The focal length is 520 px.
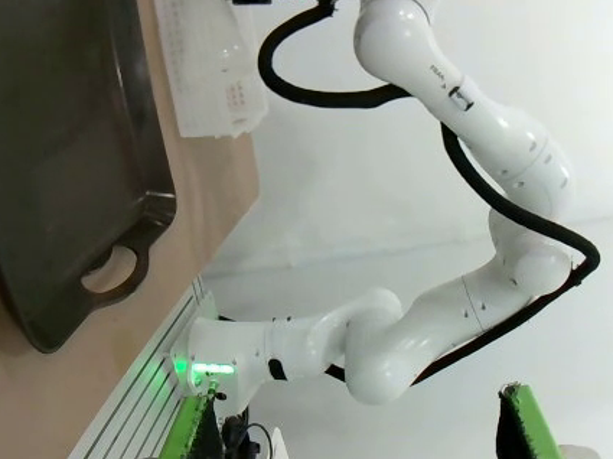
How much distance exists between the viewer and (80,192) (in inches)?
16.68

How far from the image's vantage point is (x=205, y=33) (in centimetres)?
59.3

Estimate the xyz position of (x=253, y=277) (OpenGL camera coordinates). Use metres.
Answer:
(-0.200, -0.179, -1.935)

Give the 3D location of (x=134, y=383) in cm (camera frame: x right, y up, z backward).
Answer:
(-26.8, -23.5, -75.7)

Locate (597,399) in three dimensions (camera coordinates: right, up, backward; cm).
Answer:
(111.8, -65.3, -172.4)

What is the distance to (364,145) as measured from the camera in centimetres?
168.8

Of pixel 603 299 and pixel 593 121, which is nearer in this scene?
pixel 593 121

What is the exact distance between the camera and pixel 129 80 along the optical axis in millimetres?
507

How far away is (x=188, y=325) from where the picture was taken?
38.71 inches

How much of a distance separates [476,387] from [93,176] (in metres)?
1.678

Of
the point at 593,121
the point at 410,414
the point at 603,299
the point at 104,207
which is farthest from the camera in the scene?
the point at 410,414

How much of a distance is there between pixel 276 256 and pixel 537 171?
4.501ft

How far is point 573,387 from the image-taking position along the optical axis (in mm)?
1725

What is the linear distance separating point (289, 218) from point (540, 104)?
36.48 inches

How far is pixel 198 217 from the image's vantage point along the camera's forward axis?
69.6 cm

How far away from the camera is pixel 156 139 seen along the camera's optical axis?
0.536 m

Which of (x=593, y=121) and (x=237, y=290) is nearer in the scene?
(x=593, y=121)

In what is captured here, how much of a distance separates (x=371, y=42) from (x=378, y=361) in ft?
1.668

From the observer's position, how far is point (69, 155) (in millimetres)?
412

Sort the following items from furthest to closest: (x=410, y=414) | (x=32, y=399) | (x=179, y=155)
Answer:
(x=410, y=414) → (x=179, y=155) → (x=32, y=399)

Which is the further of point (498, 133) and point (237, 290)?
point (237, 290)

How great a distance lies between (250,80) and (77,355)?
0.532m

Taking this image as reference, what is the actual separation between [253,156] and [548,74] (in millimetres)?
919
